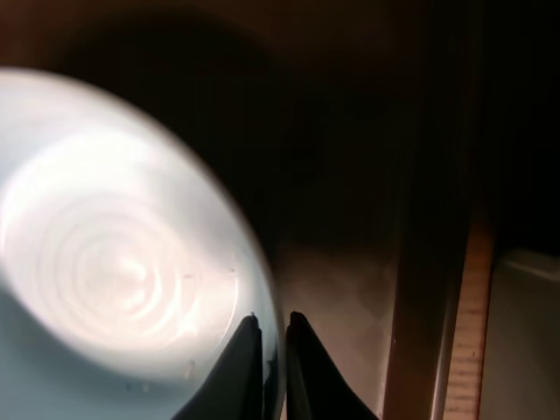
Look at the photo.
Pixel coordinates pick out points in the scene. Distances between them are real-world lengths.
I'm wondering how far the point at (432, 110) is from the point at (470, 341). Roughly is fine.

Approx. 73 millimeters.

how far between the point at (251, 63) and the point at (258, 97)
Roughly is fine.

Approx. 10 millimeters.

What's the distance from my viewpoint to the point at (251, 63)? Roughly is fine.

Approx. 116 millimeters.

